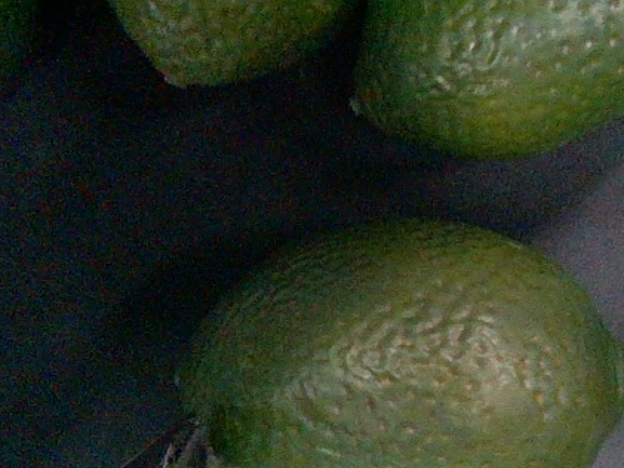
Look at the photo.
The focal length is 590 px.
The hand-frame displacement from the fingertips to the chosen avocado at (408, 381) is 0.3 inches to the left, 0.5 inches up and 0.1 inches back.
